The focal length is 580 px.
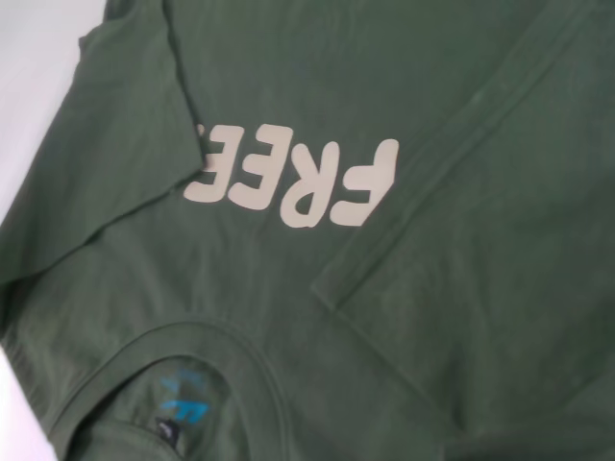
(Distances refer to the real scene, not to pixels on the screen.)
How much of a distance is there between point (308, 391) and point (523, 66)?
186mm

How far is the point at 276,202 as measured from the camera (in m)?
0.337

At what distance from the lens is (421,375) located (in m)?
0.253

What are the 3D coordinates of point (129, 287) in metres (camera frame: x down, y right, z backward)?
(0.036, -0.120, -0.382)

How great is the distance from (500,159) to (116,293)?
0.257m

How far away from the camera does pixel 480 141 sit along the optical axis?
0.906 feet

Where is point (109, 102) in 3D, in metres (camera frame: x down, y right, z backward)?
(-0.105, -0.163, -0.468)

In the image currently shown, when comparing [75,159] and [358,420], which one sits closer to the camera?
[358,420]

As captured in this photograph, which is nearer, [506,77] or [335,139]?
[506,77]

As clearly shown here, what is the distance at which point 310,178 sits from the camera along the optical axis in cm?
32.8

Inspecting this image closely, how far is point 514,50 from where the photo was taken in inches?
11.15

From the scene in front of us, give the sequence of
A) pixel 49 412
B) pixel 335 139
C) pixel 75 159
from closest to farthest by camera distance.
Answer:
pixel 335 139, pixel 49 412, pixel 75 159

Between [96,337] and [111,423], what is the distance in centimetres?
6.1

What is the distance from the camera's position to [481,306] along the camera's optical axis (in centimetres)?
24.9

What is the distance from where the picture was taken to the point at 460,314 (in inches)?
9.95

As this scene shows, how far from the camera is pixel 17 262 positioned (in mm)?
457

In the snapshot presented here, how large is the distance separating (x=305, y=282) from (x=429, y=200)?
0.254 ft
